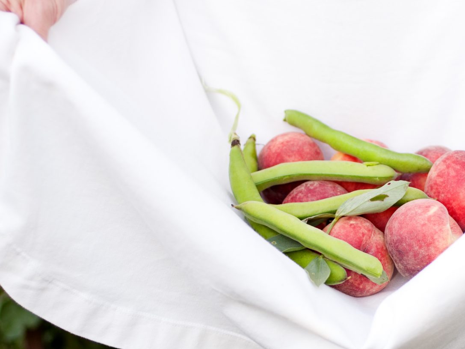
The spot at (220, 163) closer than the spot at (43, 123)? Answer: no
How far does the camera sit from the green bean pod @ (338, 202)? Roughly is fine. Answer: approximately 4 ft
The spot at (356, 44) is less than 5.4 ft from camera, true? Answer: yes
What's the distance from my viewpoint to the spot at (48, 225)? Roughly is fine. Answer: approximately 4 ft
